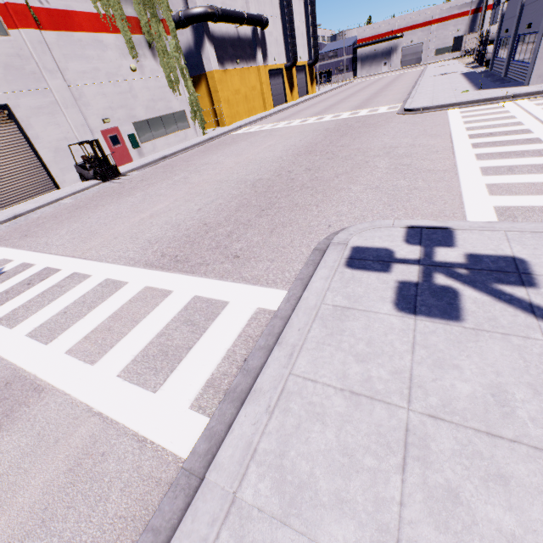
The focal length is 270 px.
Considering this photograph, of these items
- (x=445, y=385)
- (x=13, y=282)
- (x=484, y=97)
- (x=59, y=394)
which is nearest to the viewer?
(x=445, y=385)

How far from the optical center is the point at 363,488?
2.21 meters

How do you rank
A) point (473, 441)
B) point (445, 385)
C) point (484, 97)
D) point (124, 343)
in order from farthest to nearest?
point (484, 97), point (124, 343), point (445, 385), point (473, 441)

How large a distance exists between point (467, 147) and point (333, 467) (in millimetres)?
11402

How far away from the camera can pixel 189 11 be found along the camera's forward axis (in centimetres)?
2362

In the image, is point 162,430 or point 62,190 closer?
point 162,430

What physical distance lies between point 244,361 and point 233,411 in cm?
74

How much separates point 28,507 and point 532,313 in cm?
597

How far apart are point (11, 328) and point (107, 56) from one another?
20.5 meters

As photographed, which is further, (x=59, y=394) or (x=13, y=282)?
(x=13, y=282)

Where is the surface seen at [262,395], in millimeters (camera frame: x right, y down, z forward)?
(-98, 1373, 3000)

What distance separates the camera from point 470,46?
59.6m

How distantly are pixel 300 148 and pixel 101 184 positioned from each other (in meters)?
11.8

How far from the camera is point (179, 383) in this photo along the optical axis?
12.1ft

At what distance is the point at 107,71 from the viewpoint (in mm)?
18031

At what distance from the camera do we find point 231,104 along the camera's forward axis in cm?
3022

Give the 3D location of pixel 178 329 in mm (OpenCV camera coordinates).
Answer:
(-1565, 979, 4574)

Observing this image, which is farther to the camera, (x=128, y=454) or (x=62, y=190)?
(x=62, y=190)

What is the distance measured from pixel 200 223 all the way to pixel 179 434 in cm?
630

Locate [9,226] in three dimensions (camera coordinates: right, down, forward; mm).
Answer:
(-11802, -2008, 12242)

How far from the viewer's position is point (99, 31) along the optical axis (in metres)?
17.4

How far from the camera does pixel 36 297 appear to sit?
642 centimetres

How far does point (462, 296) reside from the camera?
12.0 feet
